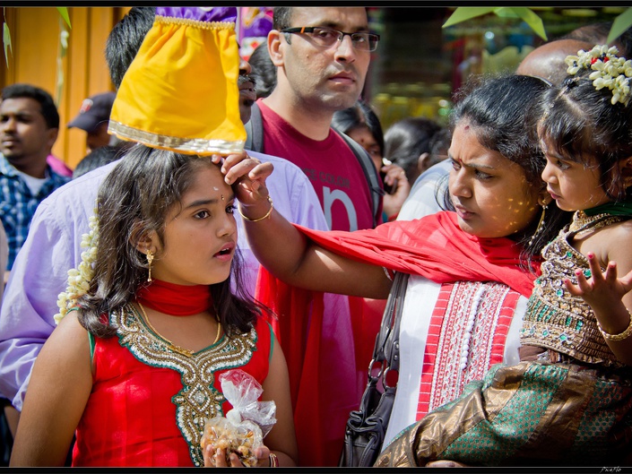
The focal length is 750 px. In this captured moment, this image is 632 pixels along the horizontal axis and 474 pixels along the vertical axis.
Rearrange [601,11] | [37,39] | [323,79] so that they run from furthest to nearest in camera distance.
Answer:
[601,11]
[37,39]
[323,79]

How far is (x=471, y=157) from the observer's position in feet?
7.10

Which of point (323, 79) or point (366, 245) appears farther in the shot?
point (323, 79)

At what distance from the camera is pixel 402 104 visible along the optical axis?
8.25m

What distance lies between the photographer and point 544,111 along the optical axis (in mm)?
2056

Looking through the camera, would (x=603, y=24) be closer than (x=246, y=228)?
No

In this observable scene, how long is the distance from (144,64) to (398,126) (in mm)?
3111

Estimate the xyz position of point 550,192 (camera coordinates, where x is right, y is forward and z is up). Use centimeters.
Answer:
(63, 201, 12)

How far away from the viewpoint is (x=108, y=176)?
2210 millimetres

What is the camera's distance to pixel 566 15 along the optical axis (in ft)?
24.8

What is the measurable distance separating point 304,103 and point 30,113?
245 centimetres

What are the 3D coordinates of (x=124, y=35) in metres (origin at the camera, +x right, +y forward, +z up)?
(-0.68, 2.63, 0.71)

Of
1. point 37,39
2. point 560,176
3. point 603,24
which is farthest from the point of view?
point 37,39

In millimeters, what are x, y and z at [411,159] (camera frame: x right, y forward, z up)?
(602, 4732, 489)

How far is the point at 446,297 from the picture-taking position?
7.16ft

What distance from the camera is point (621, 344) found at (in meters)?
1.73

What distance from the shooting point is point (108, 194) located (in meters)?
2.18

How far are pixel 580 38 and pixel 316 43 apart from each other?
1.35m

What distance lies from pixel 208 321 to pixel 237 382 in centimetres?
27

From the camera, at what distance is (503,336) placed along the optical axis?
6.79 feet

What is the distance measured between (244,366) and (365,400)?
394mm

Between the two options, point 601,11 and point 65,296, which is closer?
point 65,296

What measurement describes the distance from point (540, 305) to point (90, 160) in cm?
231
